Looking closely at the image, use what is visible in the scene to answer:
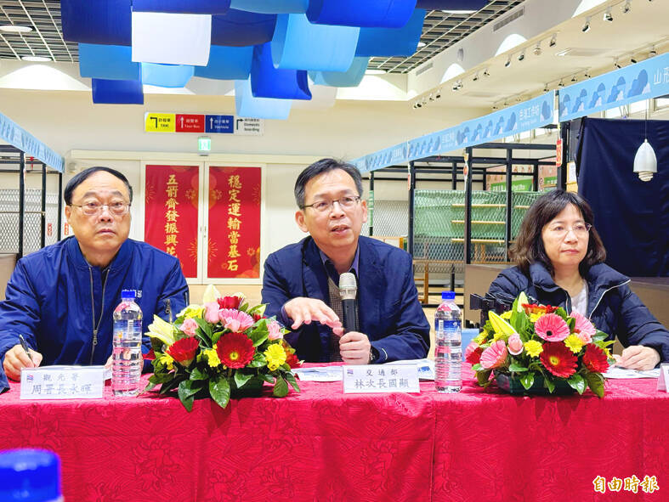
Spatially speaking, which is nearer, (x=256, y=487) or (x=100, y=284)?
(x=256, y=487)

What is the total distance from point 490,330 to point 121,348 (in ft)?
3.12

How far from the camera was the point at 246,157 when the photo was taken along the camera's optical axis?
14.7m

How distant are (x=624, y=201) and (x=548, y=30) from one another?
3.74m

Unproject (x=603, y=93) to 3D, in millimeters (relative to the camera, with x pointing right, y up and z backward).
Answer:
(1634, 953, -4484)

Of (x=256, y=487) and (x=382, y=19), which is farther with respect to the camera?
(x=382, y=19)

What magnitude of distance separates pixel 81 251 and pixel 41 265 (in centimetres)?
13

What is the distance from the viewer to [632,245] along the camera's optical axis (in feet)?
18.7

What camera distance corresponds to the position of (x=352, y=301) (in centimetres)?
200

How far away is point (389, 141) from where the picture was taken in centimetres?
1498

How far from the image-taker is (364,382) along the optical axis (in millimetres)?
1787

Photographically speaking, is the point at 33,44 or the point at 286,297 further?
the point at 33,44

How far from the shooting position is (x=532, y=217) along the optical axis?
2898 mm

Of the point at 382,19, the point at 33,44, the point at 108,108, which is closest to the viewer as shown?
the point at 382,19

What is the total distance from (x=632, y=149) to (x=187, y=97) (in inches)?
405

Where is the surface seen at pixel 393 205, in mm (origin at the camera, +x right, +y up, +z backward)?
(1178, 905, -14852)

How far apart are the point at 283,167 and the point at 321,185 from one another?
12652 mm

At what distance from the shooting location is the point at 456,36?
36.2 ft

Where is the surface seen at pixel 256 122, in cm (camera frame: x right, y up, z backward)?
(-156, 256, -1473)

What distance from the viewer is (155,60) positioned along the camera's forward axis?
4547 mm

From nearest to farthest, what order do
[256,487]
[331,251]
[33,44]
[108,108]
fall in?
1. [256,487]
2. [331,251]
3. [33,44]
4. [108,108]

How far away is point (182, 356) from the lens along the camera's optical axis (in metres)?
1.69

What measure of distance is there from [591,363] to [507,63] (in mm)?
9139
